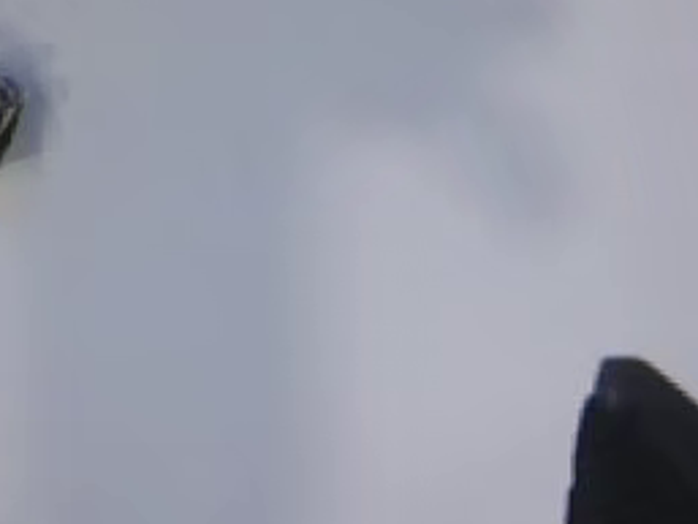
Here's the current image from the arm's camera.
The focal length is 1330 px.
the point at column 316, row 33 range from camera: 12.2 inches
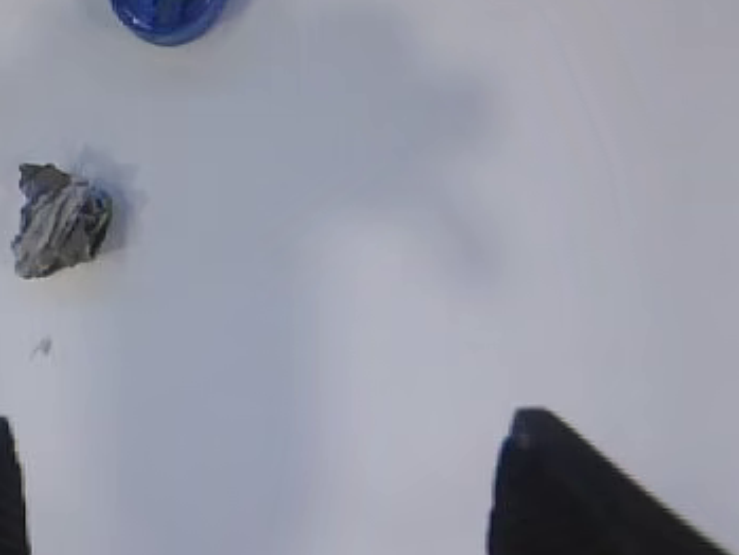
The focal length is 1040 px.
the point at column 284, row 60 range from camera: 12.9 inches
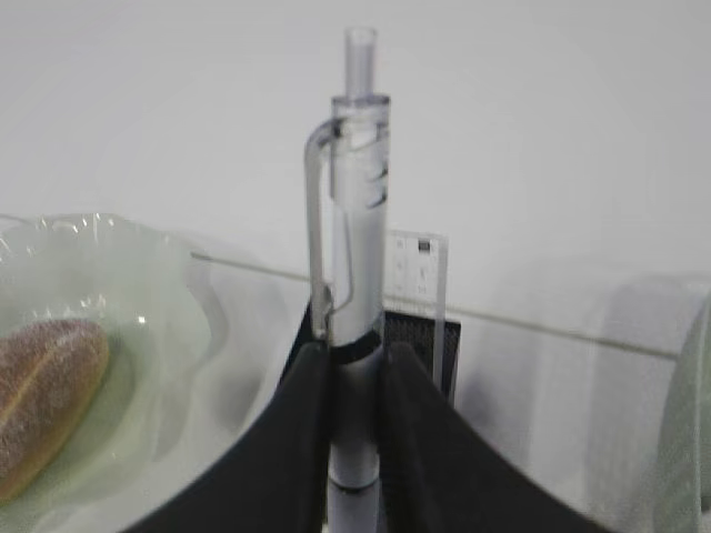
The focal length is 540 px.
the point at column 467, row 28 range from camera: 22.5 inches
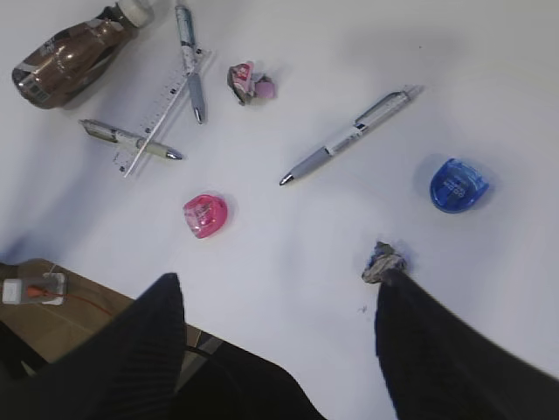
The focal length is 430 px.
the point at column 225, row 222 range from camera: 16.6 inches
